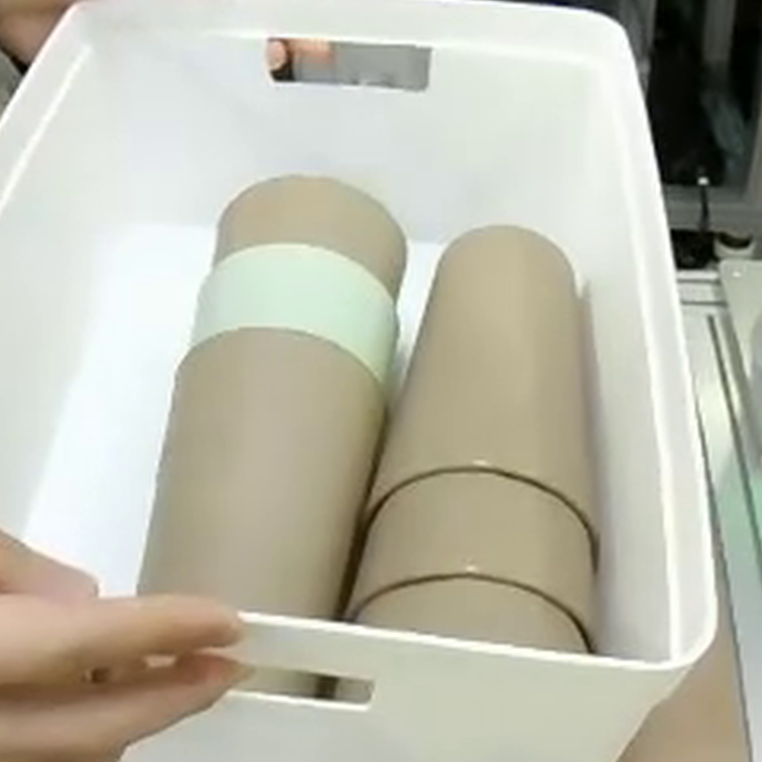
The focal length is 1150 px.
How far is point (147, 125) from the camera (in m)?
0.538
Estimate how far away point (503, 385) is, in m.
0.381
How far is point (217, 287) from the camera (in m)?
0.423
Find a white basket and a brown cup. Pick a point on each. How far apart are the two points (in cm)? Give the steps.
White basket: at (30, 354), depth: about 44.6 cm
Brown cup: at (496, 528), depth: about 33.8 cm
Offset across the image: about 17.3 cm
Depth offset = 44.6 - 33.8 = 10.8 cm
Straight-line distance = sqrt(offset across the image^2 + depth offset^2) = sqrt(17.3^2 + 10.8^2) = 20.4 cm
